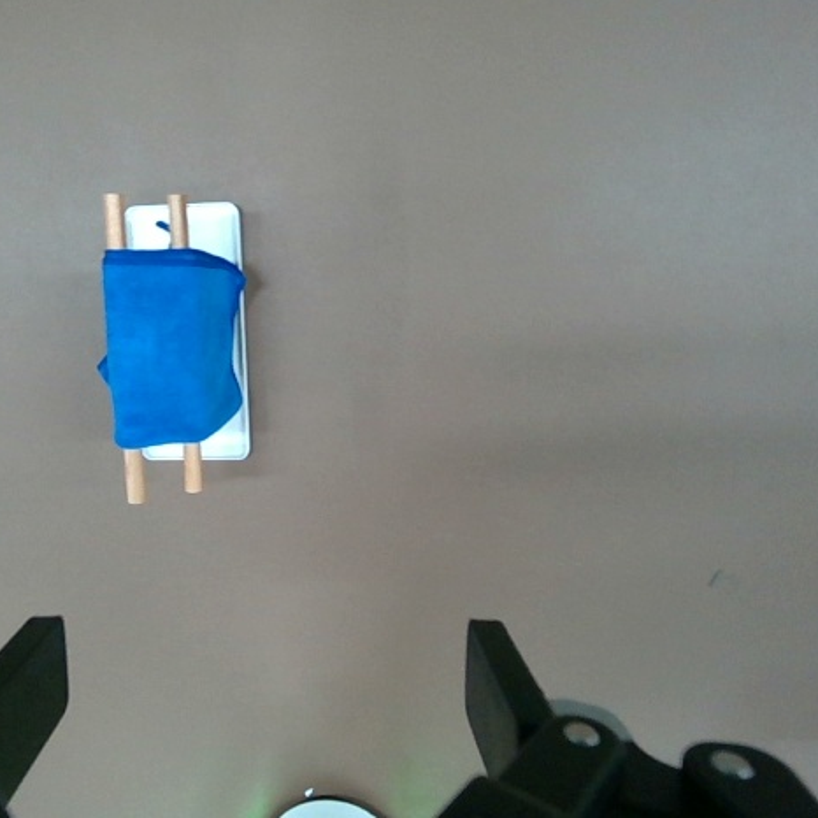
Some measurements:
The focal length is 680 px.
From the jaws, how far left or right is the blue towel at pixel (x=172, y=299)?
9.5 cm to the left
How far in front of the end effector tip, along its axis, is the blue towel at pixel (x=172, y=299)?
36.9 cm
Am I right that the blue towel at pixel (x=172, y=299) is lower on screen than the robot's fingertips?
no
